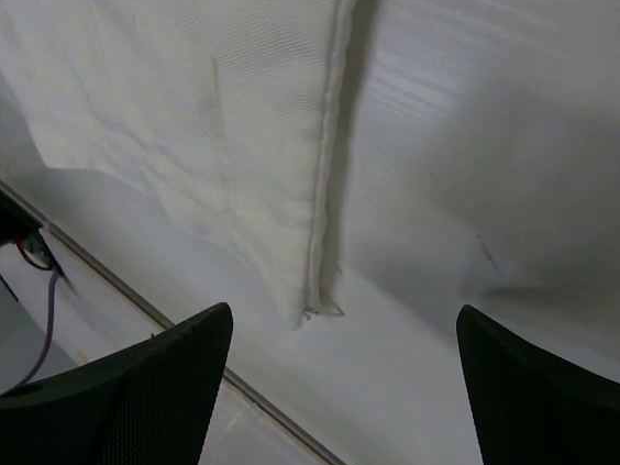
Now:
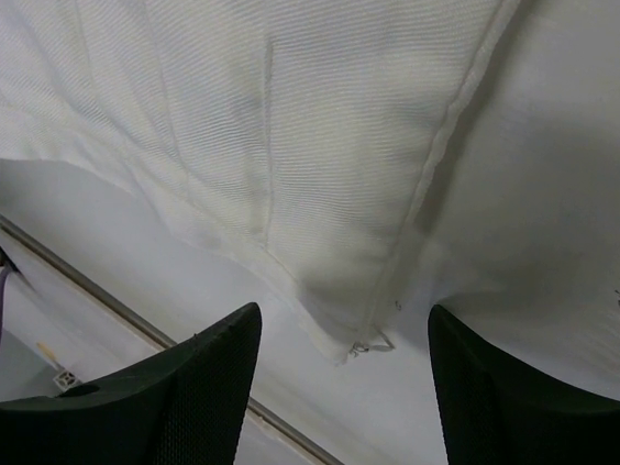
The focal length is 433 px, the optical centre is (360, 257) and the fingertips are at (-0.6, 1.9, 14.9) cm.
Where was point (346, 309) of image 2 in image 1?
[292, 273]
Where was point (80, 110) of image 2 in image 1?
[105, 123]
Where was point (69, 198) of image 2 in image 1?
[105, 204]
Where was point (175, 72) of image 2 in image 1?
[161, 86]
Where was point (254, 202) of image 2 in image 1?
[223, 187]
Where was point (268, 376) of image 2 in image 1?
[265, 363]
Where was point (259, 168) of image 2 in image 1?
[221, 158]
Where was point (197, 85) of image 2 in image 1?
[175, 95]
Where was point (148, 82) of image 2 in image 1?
[146, 96]
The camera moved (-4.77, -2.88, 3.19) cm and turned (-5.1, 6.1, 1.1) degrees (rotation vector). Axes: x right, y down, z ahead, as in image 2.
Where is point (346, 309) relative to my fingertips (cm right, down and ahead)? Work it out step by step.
Same point in image 1: (292, 273)
Lens distortion: small
Corrected for the turn = (292, 273) rotated by (5.1, -6.1, -1.1) degrees = (244, 236)
Parallax in x = 244 - 346 = -102 px
Pixels from centre = 244 - 360 = -116 px
Depth = (focal length * move right - pixels from centre * move ahead) / parallax = (433 * (-4.77) - (-116) * 3.19) / (-102) = (-2065.41 - (-370.04)) / (-102) = -1695.37 / (-102) = 16.6 cm
Right of the camera = (x - centre x) * depth / focal length = (346 - 360) * 16.6 / 433 = -0.5 cm
Down from the camera = (y - centre y) * depth / focal length = (309 - 257) * 16.6 / 433 = 2.0 cm
From the fingertips = (right, down, depth) - fingertips = (-0.5, 2.0, 16.6) - (-0.6, 1.9, 14.9) = (0.1, 0.1, 1.7) cm
Would the fingertips close on that exact spot? maybe
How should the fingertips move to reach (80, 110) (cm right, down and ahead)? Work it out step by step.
Same point in image 1: (105, 123)
Lens distortion: small
Corrected for the turn = (105, 123) rotated by (5.1, -6.1, -1.1) degrees = (25, 73)
Parallax in x = 25 - 80 = -55 px
Pixels from centre = 25 - 360 = -335 px
Depth = (focal length * move right - pixels from centre * move ahead) / parallax = (433 * (-4.77) - (-335) * 3.19) / (-55) = (-2065.41 - (-1068.65)) / (-55) = -996.76 / (-55) = 18.1 cm
Right of the camera: about -11.8 cm
Down from the camera: about -6.3 cm
From the fingertips = (right, down, depth) - fingertips = (-11.8, -6.3, 18.1) - (-0.6, 1.9, 14.9) = (-11.2, -8.2, 3.2) cm
Would the fingertips close on that exact spot? no
